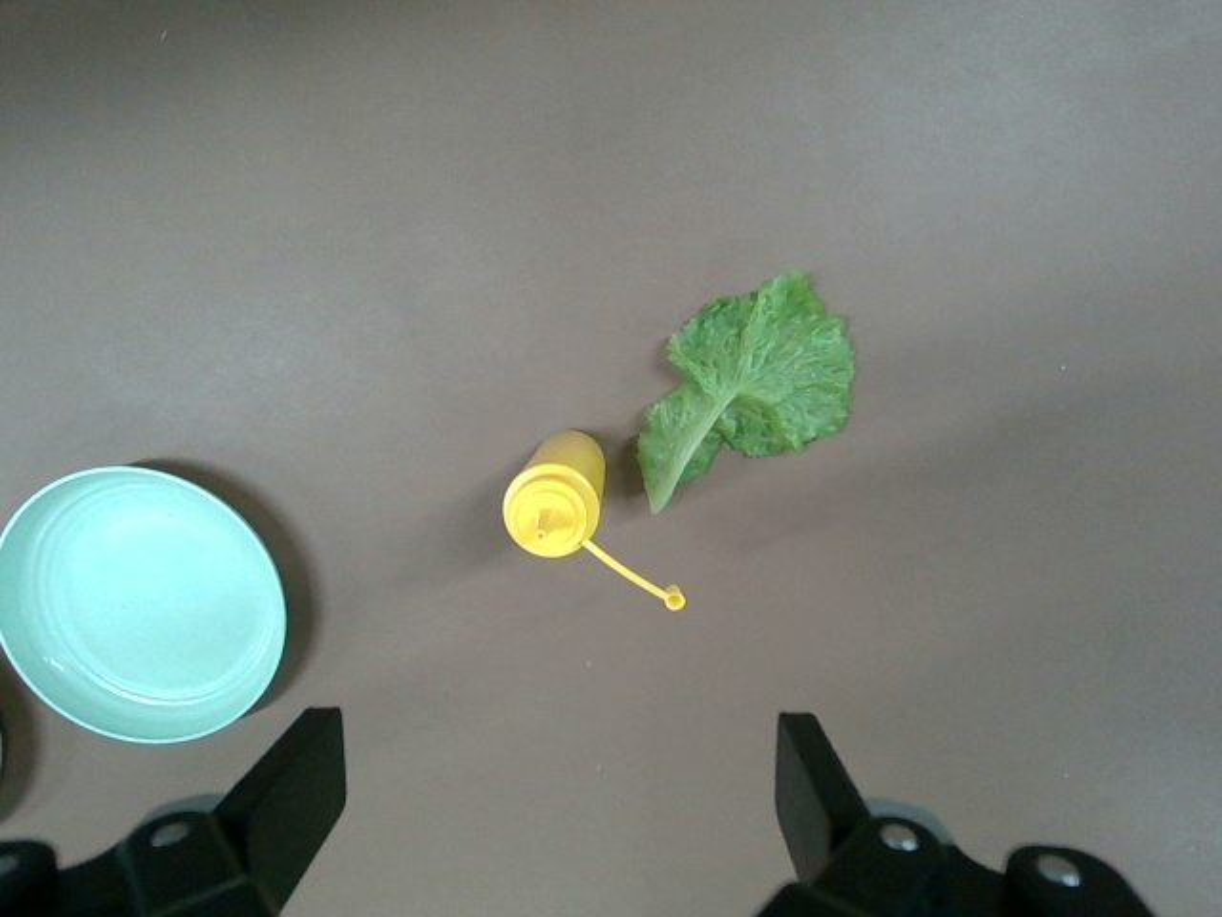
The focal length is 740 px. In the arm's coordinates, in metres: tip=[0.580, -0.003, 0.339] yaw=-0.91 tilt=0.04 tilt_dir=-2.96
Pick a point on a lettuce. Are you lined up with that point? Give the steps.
Lettuce: pixel (753, 384)
Spot straight below the gripper: (598, 517)
Offset right in the picture ≈ 0.097 m
Offset up in the picture ≈ 0.059 m
Picture right, in the arm's axes = (cos(yaw), sin(yaw)) = (cos(-0.91), sin(-0.91)) = (0.614, -0.790)
Picture up, in the arm's axes = (-sin(yaw), cos(yaw)) = (0.790, 0.614)
Move = offset right × picture right + offset up × picture up = 0.097 × (0.614, -0.790) + 0.059 × (0.790, 0.614) = (0.106, -0.040) m
New position = tip + move = (0.580, -0.003) + (0.106, -0.040) = (0.686, -0.043) m
Length of the move = √(0.106² + (-0.040)²) = 0.113 m
Lined up (within 0.02 m)? 0.113 ≥ 0.02, so no
